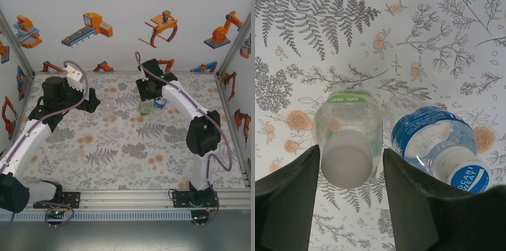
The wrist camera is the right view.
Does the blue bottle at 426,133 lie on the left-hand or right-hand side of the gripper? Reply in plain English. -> Relative to my fingers, the blue bottle at 426,133 is on my right.
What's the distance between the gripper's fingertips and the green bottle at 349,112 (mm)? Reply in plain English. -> The green bottle at 349,112 lies roughly 32 mm from the fingertips.
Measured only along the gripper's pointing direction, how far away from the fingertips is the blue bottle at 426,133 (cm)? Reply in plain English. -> Ignoring sideways offset, the blue bottle at 426,133 is ahead of the fingertips along the approach axis by 1.6 cm.
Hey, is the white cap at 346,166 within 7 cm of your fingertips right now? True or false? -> true
